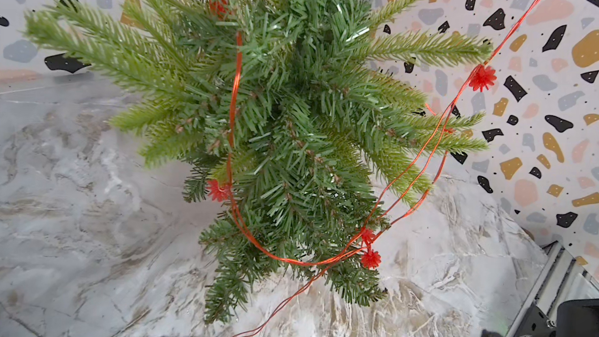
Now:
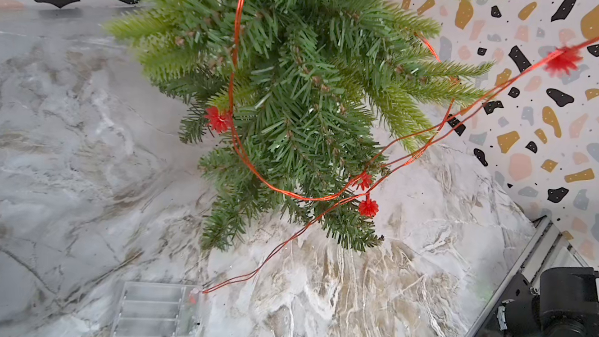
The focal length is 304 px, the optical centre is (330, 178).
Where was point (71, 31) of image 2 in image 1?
[83, 95]
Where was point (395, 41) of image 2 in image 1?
[383, 109]
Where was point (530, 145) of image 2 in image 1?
[533, 171]
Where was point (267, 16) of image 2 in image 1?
[261, 97]
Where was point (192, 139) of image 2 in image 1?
[196, 198]
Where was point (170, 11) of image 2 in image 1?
[171, 100]
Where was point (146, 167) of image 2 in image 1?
[152, 223]
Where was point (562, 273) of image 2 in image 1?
[576, 306]
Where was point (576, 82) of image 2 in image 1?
[573, 108]
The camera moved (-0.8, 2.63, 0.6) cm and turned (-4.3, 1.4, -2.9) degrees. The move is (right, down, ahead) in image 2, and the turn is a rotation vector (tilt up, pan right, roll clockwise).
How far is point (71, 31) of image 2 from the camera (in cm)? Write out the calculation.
Match in image 1: (83, 95)
Lens distortion: small, but non-square pixels can throw off triangulation
Depth by eye ≈ 45.0 cm
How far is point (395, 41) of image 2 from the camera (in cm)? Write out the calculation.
Match in image 1: (383, 109)
Lens distortion: small, but non-square pixels can throw off triangulation
Depth by eye ≈ 19.6 cm
